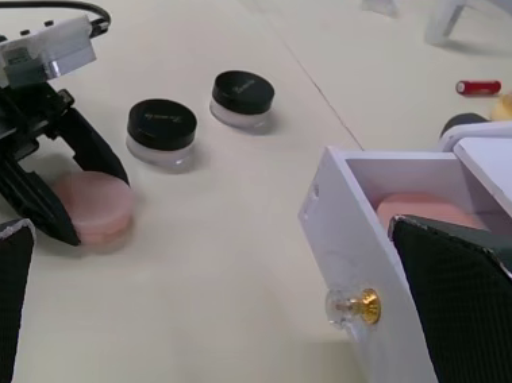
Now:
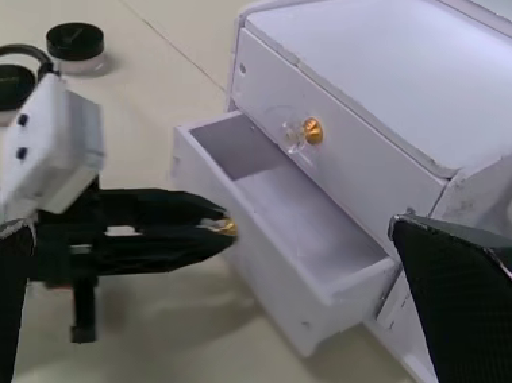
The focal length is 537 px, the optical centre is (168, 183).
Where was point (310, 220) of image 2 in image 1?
out of view
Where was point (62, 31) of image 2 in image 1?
[233, 79]
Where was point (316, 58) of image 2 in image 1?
out of view
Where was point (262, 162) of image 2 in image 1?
hidden
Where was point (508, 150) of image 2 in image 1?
out of view
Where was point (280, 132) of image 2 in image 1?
hidden
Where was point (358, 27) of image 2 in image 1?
out of view
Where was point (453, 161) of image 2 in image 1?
out of view
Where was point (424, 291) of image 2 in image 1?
on the gripper
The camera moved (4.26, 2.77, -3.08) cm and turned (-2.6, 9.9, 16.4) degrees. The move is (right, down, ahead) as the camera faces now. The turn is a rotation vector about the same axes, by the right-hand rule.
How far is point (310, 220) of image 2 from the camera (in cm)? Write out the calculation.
In image 1: out of view, so can't triangulate
Depth ≈ 32.5 cm
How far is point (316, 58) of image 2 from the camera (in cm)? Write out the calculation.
In image 1: out of view, so can't triangulate
Depth ≈ 27.3 cm
